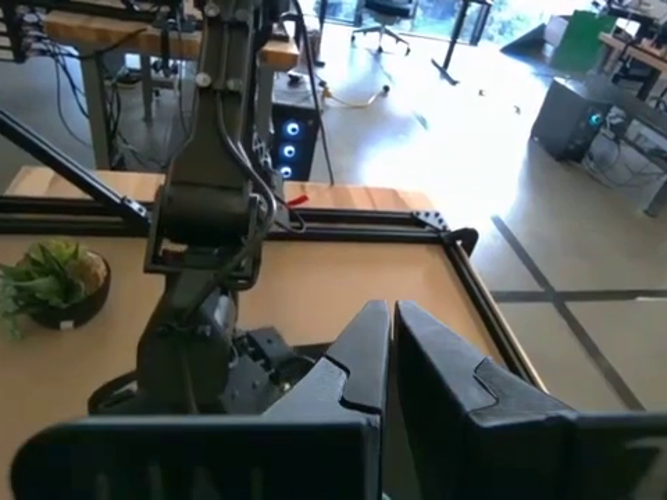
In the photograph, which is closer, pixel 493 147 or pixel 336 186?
pixel 336 186

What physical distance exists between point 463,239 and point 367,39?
16.702 ft

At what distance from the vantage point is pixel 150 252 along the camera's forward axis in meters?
0.342

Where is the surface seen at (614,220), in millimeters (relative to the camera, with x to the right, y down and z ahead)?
(1923, -204, 2938)

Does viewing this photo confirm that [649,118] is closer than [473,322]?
No

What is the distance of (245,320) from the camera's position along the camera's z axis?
2.012 feet

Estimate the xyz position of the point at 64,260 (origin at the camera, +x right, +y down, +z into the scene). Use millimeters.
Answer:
(-299, 12, 511)

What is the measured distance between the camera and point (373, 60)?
491.1 cm

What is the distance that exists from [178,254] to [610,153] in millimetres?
4258

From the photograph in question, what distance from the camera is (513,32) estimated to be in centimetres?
499.3

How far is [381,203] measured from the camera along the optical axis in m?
0.889

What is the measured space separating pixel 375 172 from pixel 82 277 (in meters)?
2.520

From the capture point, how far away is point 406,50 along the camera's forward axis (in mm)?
5175

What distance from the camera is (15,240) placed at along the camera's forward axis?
645mm

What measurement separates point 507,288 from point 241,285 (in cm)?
207.3

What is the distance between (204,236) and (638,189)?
3935 millimetres

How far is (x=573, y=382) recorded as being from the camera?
5.800 feet

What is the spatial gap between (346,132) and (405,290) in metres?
2.770

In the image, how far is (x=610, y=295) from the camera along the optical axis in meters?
2.287

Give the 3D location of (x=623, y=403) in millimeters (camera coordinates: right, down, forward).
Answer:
(1164, 617, 1723)

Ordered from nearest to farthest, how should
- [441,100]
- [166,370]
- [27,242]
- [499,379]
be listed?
1. [499,379]
2. [166,370]
3. [27,242]
4. [441,100]

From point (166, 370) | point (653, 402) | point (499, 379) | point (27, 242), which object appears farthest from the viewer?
point (653, 402)

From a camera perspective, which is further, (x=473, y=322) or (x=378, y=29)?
(x=378, y=29)
